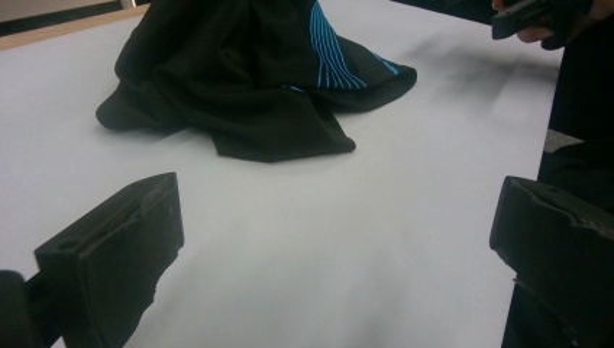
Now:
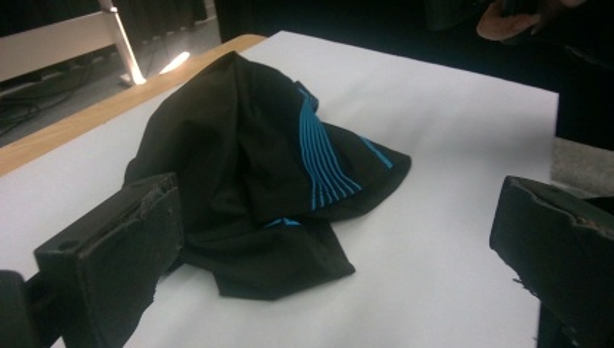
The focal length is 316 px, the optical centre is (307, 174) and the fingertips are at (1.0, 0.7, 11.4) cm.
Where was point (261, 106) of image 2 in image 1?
out of view
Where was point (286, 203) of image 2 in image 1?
[293, 72]
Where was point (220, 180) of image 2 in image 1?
[229, 34]
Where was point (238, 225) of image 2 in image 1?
[242, 86]
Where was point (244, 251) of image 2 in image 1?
[246, 109]
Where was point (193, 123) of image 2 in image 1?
out of view
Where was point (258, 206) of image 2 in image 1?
[265, 71]
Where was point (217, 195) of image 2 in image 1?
[225, 48]
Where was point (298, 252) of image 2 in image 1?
[302, 115]
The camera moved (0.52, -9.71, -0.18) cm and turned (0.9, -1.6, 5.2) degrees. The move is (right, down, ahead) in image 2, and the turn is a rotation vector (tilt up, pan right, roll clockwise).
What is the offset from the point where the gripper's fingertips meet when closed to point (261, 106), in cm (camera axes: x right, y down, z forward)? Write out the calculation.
Same point in image 1: out of view, so can't triangulate
Depth by eye ~ 25.5 cm
Right of the camera = (x - centre x) * depth / focal length = (261 - 307) * 25.5 / 316 = -3.7 cm
Down from the camera = (y - centre y) * depth / focal length = (106 - 174) * 25.5 / 316 = -5.5 cm
From the fingertips = (right, down, depth) - fingertips = (-3.7, -5.5, 25.5) - (1.0, 0.7, 11.4) = (-4.7, -6.2, 14.1) cm
Would the fingertips close on that exact spot? no
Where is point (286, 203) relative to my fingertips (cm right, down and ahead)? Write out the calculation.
Same point in image 1: (293, 72)
Lens distortion: small
With the camera's turn undone = (293, 72) rotated by (-0.9, 1.6, -5.2) degrees = (293, 79)
Parallax in y = 79 - 203 = -124 px
Pixels from centre = 79 - 174 = -95 px
Depth = (focal length * move down - pixels from centre * move ahead) / parallax = (316 * (-9.71) - (-95) * (-0.18)) / (-124) = (-3068.36 - 17.1) / (-124) = -3085.46 / (-124) = 24.9 cm
Right of the camera = (x - centre x) * depth / focal length = (286 - 307) * 24.9 / 316 = -1.7 cm
Down from the camera = (y - centre y) * depth / focal length = (203 - 174) * 24.9 / 316 = 2.3 cm
From the fingertips = (right, down, depth) - fingertips = (-1.7, 2.3, 24.9) - (1.0, 0.7, 11.4) = (-2.7, 1.6, 13.5) cm
Would the fingertips close on that exact spot? no
